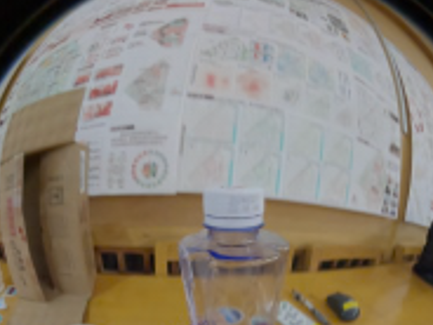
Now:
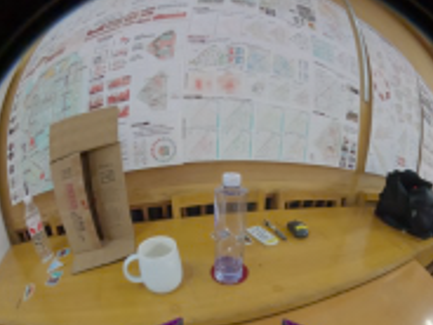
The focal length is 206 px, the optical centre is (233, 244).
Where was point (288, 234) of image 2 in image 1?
[330, 316]
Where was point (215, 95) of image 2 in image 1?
[232, 97]
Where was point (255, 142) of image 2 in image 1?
[285, 172]
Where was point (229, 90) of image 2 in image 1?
[252, 94]
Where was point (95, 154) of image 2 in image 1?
[46, 159]
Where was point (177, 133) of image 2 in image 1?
[172, 145]
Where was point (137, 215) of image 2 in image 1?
[111, 261]
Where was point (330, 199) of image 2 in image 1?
[369, 256]
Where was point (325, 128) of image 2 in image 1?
[370, 162]
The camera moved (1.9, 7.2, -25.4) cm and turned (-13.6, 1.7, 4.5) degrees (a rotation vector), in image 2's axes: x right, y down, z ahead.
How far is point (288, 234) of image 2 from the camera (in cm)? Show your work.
In image 1: (330, 316)
Lens distortion: too large to triangulate
Estimated depth ≈ 66.1 cm
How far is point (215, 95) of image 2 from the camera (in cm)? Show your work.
In image 1: (232, 97)
Lens distortion: too large to triangulate
Estimated depth ≈ 55.8 cm
